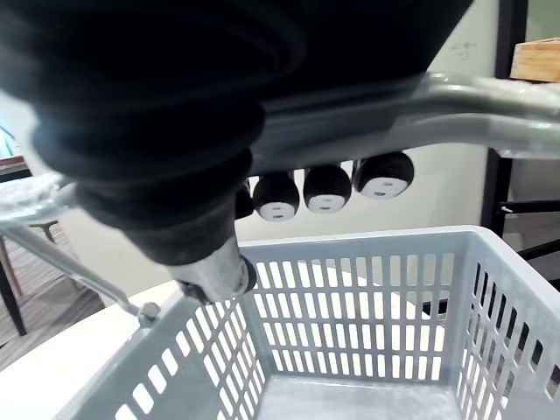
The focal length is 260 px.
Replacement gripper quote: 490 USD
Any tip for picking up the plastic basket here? Grip it by the solid top rim and lift it level, rather than pulling on the thin slotted walls.
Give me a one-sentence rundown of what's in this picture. A light grey slotted plastic basket sits on a white surface, with blurry black gripper parts and a silvery bar hanging over it in the foreground.
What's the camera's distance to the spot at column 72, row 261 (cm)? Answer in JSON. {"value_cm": 15.9}
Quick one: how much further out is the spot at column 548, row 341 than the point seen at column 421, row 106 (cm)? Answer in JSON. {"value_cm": 6.2}
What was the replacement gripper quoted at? 490 USD
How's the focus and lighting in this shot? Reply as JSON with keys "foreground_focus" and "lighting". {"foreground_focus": "blurry", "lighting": "bright"}
